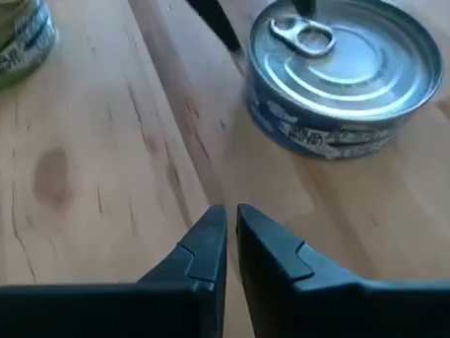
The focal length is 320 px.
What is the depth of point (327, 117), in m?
0.127
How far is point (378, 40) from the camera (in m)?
0.146
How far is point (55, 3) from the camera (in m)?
0.218
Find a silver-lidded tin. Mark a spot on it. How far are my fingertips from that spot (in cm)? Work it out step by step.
Where the fingertips would meet: pixel (235, 216), depth ≈ 10.9 cm
Silver-lidded tin: pixel (344, 71), depth ≈ 13.8 cm
Forward = object depth - fingertip depth = 13.8 - 10.9 = 2.9 cm
Right of the fingertips ≈ 5.0 cm
Down from the fingertips ≈ -5.8 cm
Total distance = √(forward² + right² + down²) = √(2.9² + 5.0² + (-5.8)²) = 8.2 cm
